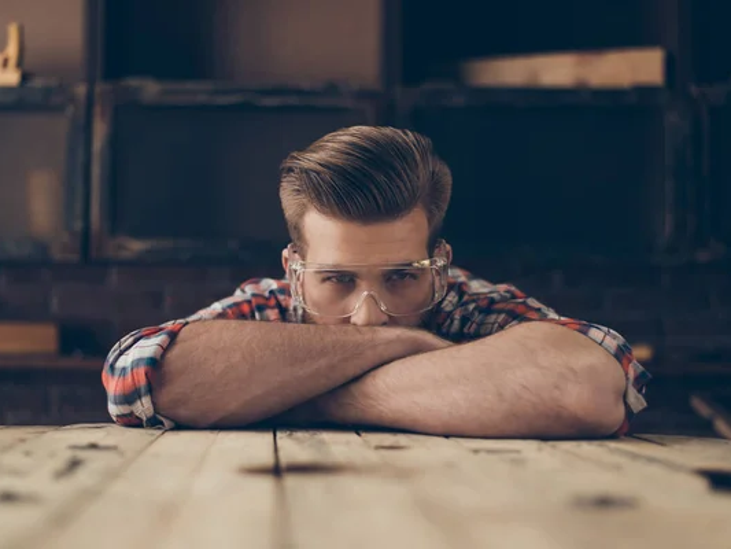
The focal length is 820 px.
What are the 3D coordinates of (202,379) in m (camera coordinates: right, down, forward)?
(-0.28, 0.18, 1.39)

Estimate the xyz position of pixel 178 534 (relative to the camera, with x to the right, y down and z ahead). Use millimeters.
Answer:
(-133, 185, 583)

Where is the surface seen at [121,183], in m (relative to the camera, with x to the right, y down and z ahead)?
(-0.78, -0.29, 2.60)

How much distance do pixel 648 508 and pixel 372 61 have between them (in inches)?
96.5

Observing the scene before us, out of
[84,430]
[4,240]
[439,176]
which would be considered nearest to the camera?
[84,430]

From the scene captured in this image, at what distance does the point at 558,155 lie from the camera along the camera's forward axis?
2.71 m

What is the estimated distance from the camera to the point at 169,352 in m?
1.45

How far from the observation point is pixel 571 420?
1252mm

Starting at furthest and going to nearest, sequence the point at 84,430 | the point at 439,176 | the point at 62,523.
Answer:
the point at 439,176 → the point at 84,430 → the point at 62,523

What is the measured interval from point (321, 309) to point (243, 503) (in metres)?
1.00

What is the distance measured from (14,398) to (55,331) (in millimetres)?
375

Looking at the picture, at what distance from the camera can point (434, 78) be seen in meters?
2.94

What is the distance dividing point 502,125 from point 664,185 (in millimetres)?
557

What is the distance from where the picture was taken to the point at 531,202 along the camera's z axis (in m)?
2.70

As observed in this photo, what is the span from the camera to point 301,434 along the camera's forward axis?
122 cm

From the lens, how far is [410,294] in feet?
5.42

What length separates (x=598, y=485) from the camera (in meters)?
0.79

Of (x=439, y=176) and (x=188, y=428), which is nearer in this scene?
(x=188, y=428)

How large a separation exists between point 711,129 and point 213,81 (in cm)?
163

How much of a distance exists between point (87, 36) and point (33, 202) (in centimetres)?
58

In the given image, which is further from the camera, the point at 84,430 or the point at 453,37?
the point at 453,37

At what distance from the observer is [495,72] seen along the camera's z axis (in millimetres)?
2798

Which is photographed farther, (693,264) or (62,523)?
(693,264)
